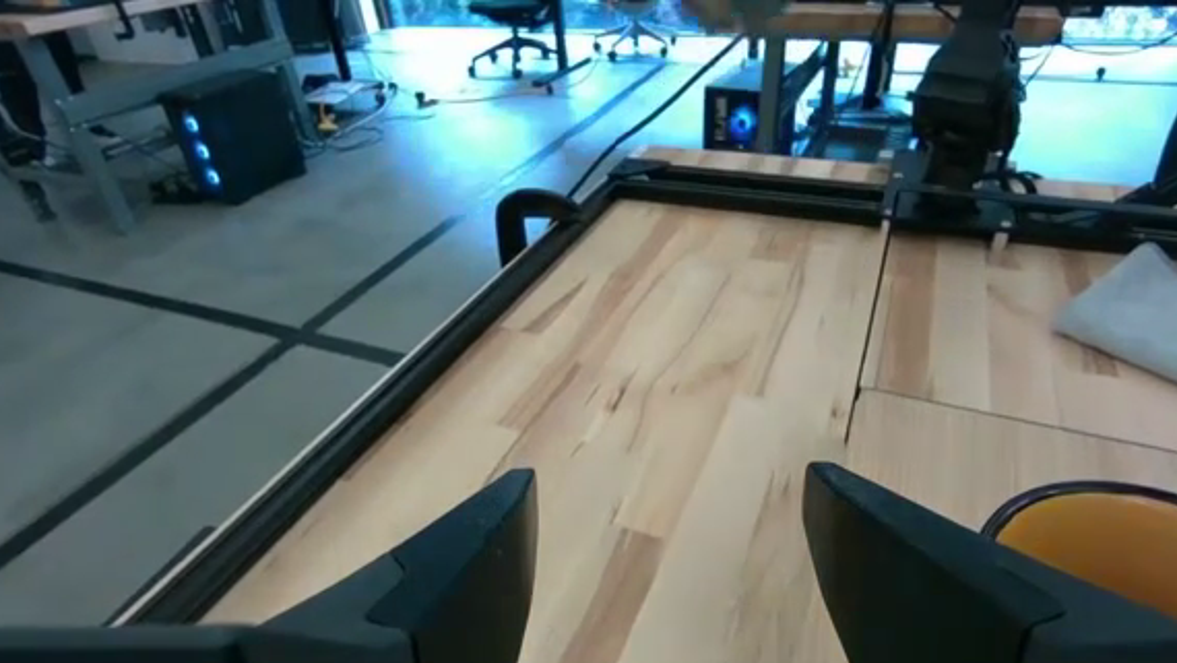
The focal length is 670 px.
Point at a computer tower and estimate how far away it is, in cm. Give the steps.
Location: (230, 112)
Endpoints: (185, 155), (290, 112)
Apparent size = sqrt((290 - 185)**2 + (155 - 112)**2) = 113 px
Actual size ~ 48.2 cm
Distance = focal length * actual size / apparent size = 670 * 48.2 / 113 = 285.8 cm
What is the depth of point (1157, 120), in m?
3.293
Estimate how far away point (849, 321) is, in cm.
57.9
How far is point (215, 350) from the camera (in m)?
2.006
